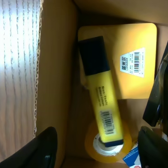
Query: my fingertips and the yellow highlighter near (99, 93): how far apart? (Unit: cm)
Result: 6.9 centimeters
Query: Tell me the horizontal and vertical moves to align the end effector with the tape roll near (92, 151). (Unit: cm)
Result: 0.4 centimeters left, 8.0 centimeters down
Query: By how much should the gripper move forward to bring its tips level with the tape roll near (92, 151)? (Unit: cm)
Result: 5.9 centimeters
